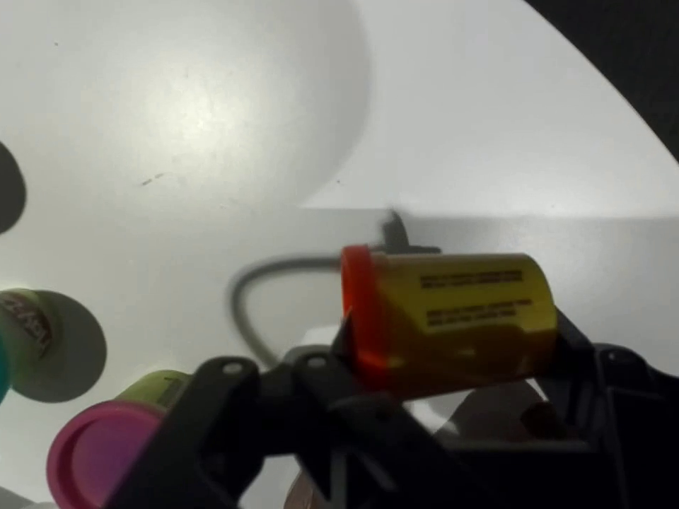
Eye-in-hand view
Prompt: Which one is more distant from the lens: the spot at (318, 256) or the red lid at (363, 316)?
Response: The spot at (318, 256)

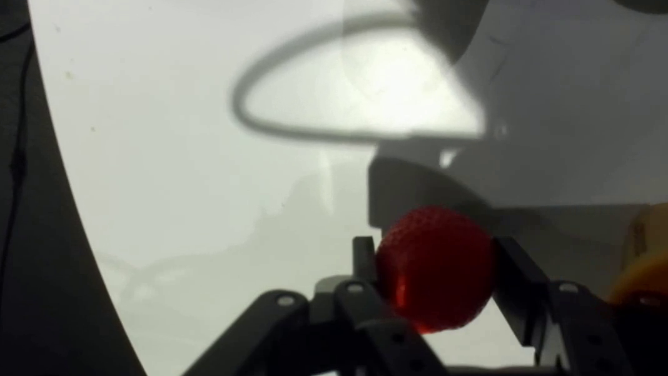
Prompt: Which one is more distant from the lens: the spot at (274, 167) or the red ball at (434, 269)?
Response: The spot at (274, 167)

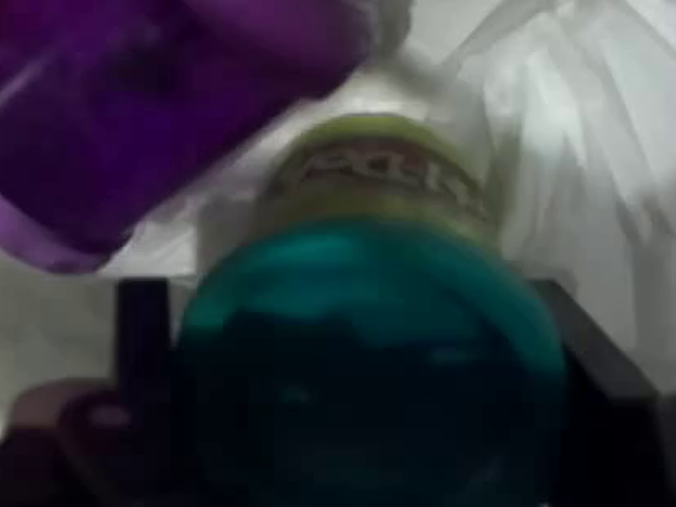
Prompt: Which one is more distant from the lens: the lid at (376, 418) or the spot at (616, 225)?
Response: The spot at (616, 225)

